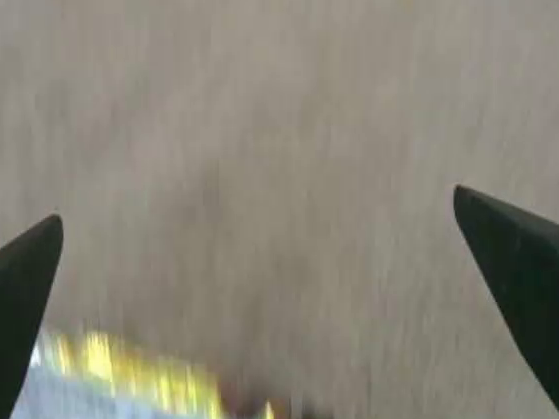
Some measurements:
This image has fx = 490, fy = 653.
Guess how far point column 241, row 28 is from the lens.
It's roughly 33.1cm from the lens.
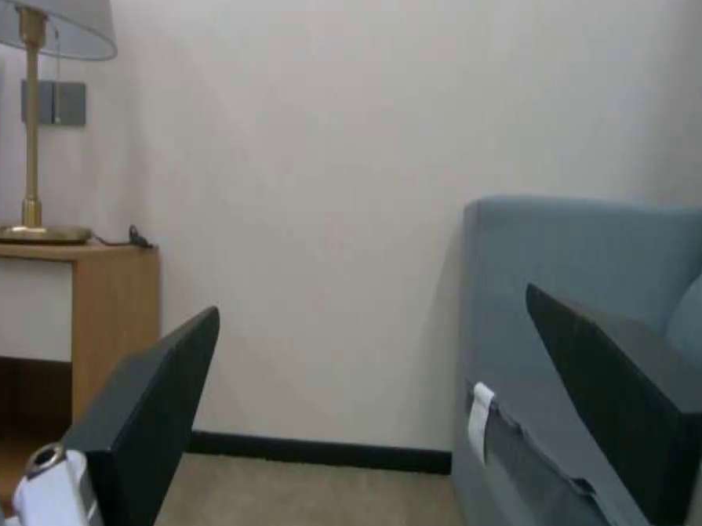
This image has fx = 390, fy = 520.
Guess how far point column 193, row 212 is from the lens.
It's roughly 105.8cm from the lens.
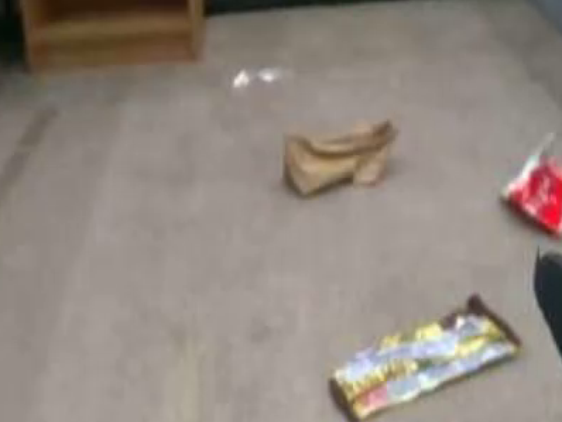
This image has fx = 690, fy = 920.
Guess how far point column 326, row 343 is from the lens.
It's roughly 79.4cm from the lens.
